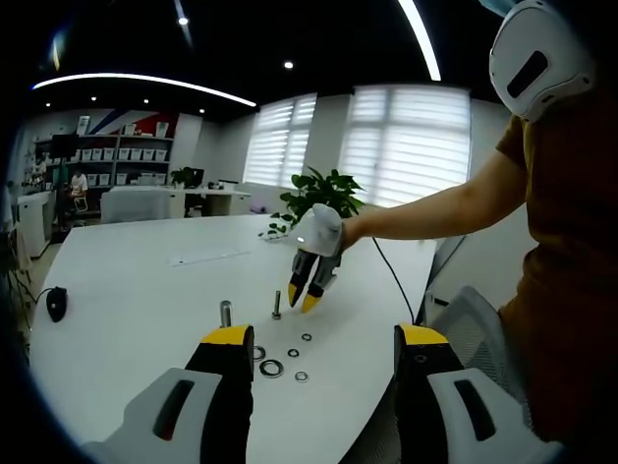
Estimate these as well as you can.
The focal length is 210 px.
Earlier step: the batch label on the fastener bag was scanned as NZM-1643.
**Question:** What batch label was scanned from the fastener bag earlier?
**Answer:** The batch label was NZM-1643.

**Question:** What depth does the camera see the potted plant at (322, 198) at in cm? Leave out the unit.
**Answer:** 99

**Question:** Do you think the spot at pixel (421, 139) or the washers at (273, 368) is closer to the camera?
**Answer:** washers at (273, 368)

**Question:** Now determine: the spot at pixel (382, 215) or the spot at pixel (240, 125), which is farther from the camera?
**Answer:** spot at pixel (240, 125)

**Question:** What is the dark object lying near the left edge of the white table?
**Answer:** It looks like a black computer mouse.

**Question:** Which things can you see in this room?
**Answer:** Table, bolts, washers, plants, grippers, chairs, shelves, windows, people, ceiling lights

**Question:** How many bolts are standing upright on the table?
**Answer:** There are two bolts standing upright.

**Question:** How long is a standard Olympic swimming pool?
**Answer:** An Olympic swimming pool is 50 metres long.

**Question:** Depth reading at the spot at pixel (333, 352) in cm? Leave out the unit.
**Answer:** 31

